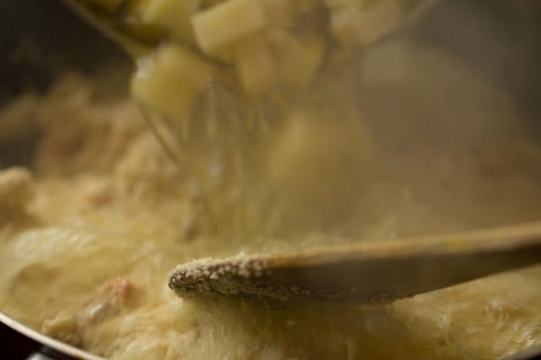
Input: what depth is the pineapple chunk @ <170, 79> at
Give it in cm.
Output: around 23.8 cm
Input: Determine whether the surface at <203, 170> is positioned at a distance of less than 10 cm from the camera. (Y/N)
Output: N
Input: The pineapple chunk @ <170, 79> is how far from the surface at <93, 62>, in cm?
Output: around 5.9 cm
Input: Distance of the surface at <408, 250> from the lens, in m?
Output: around 0.164 m
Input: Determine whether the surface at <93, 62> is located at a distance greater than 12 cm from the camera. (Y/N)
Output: Y
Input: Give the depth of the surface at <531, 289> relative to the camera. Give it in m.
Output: around 0.210 m
